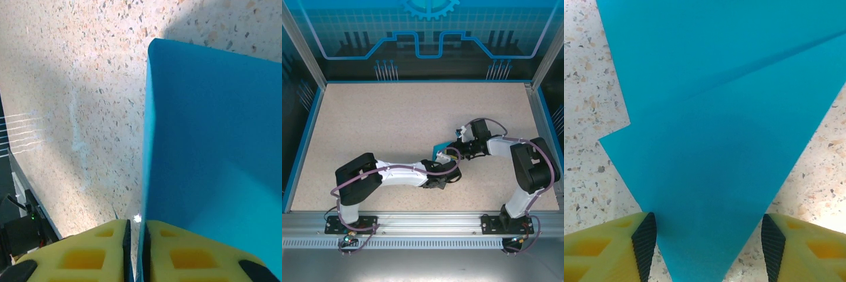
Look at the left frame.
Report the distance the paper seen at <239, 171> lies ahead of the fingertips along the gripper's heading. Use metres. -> roughly 0.021 m
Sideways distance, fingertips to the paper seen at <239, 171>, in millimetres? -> 42 mm right
